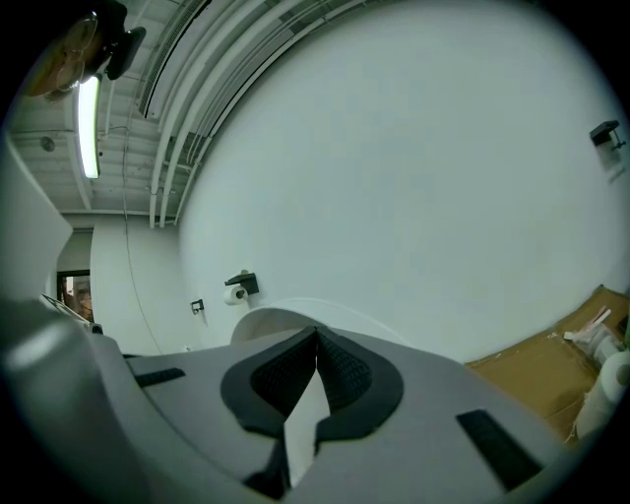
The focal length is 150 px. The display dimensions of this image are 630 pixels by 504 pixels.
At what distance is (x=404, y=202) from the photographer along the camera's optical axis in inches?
13.11

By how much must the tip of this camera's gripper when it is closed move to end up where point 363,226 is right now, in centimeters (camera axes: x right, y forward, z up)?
(13.4, 28.8, 12.5)

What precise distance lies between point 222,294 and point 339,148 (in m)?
1.079

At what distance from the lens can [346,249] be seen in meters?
0.424

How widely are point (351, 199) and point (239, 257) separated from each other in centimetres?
64.9

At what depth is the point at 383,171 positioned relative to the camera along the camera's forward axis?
355 mm

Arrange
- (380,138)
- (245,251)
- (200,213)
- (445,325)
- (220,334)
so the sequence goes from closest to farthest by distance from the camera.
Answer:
(445,325), (380,138), (245,251), (220,334), (200,213)

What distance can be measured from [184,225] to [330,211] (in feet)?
7.237

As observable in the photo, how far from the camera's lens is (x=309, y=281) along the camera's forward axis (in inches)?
19.72

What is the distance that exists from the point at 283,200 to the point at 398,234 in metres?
0.424

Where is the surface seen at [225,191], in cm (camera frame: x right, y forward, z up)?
(-60.4, 85.3, 40.7)

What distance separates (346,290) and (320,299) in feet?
0.325

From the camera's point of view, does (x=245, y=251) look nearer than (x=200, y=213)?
Yes

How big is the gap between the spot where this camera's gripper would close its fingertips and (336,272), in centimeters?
34.4

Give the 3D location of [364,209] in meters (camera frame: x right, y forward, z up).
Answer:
(0.131, 0.391, 0.121)

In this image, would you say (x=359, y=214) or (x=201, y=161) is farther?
(x=201, y=161)

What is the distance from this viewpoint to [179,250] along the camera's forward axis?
1.831m

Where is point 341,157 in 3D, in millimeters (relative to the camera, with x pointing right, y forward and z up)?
(75, 419, 299)

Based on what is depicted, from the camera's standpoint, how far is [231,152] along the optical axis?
836 millimetres

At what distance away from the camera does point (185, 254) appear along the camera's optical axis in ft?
5.145

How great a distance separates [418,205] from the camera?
1.030 feet

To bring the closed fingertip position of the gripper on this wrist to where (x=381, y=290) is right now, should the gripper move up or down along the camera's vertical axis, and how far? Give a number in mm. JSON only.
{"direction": "down", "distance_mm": 48}

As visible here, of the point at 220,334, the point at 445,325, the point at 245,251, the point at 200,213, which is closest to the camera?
the point at 445,325

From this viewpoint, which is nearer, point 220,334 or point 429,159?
point 429,159

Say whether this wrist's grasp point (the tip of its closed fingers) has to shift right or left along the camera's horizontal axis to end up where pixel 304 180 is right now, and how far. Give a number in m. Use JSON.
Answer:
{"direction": "left", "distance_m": 0.038}

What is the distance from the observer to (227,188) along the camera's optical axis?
0.835 metres

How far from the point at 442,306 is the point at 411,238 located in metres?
0.185
